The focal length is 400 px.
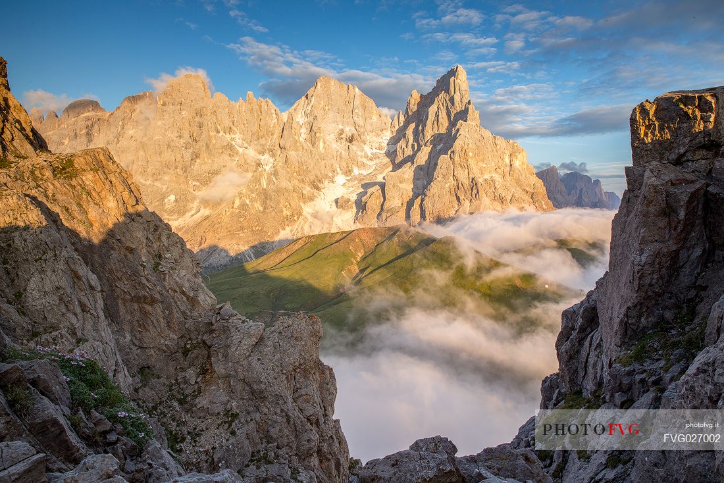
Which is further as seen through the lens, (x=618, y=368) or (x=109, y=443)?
(x=618, y=368)

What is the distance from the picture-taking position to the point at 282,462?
36.1 m

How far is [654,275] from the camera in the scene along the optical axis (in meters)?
35.0

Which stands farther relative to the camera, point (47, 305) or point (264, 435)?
point (264, 435)

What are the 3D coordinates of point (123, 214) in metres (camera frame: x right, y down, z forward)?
(-27.60, -3.08, 46.09)

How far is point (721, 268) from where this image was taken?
33.0 meters

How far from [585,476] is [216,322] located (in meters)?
36.9

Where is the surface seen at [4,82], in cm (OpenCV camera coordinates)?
(-4146, -1842, 4619)

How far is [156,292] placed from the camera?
143 feet

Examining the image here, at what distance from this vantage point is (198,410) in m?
37.1

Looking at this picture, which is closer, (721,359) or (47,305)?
(721,359)

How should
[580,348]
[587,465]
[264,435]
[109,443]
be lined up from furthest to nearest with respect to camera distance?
[580,348] → [264,435] → [587,465] → [109,443]

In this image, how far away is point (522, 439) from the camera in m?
46.5

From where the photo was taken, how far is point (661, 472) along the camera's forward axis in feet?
74.5

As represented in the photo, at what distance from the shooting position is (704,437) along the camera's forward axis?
68.7 ft

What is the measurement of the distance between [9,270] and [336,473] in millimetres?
35343

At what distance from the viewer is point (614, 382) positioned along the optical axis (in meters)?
34.0

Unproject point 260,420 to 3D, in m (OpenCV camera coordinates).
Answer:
(-9.70, 17.22, 38.25)

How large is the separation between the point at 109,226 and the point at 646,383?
52.8 meters

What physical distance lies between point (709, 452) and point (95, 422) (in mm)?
31232

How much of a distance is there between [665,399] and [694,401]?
502cm

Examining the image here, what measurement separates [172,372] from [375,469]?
1074 inches

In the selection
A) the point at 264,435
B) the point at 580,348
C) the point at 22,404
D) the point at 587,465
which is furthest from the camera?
the point at 580,348
